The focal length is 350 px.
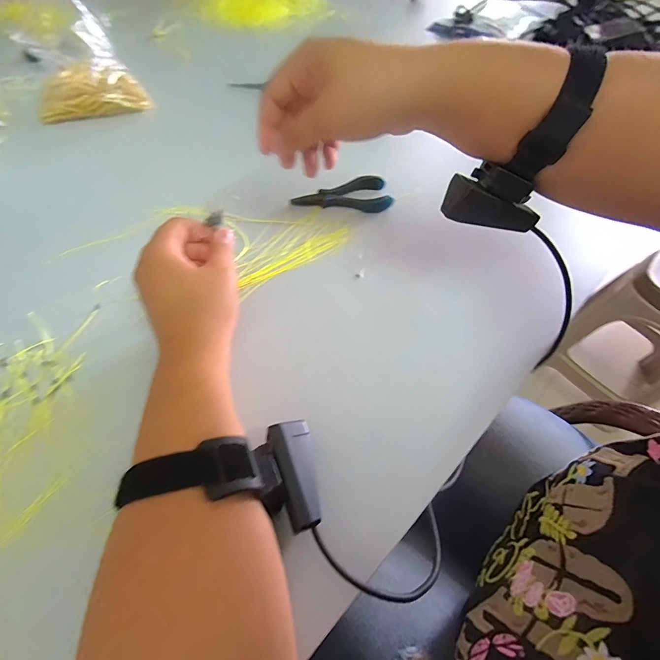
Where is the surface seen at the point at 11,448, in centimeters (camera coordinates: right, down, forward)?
(-23.4, 8.7, 25.8)

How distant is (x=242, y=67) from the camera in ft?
2.224

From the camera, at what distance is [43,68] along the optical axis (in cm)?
52.4

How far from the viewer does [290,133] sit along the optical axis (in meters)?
0.287

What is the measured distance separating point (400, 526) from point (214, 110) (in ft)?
2.638

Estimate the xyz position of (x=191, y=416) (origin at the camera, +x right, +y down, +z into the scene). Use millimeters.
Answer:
(-86, 54, 219)

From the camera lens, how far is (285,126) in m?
0.283

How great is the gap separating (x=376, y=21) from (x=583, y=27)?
0.489 meters

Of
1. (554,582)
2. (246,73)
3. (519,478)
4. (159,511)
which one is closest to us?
(159,511)

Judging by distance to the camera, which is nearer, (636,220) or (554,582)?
(554,582)

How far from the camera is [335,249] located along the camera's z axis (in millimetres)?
390

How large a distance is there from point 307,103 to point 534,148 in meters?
0.165

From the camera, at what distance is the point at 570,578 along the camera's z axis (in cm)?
20.5

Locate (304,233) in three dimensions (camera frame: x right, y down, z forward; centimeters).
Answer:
(-2.9, -10.9, 39.8)

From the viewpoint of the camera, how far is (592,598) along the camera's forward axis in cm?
18.7

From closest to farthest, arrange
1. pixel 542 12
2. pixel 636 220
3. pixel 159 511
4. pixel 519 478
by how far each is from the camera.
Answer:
1. pixel 159 511
2. pixel 636 220
3. pixel 519 478
4. pixel 542 12

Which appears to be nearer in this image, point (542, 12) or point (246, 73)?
point (246, 73)

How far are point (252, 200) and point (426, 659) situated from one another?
820 mm

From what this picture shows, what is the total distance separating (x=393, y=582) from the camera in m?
0.381

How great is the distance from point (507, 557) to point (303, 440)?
0.610 ft

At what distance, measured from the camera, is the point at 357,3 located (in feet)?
2.980

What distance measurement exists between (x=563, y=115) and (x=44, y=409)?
420 mm
